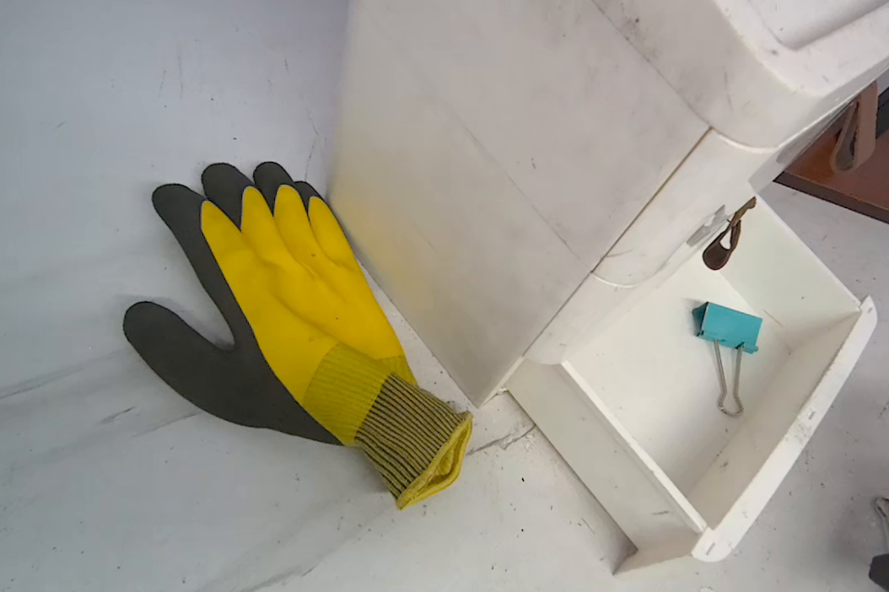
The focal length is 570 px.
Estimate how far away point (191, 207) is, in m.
0.326
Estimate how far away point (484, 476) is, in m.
0.351
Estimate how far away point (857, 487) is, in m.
0.452
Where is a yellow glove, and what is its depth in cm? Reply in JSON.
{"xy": [327, 341], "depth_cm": 31.8}
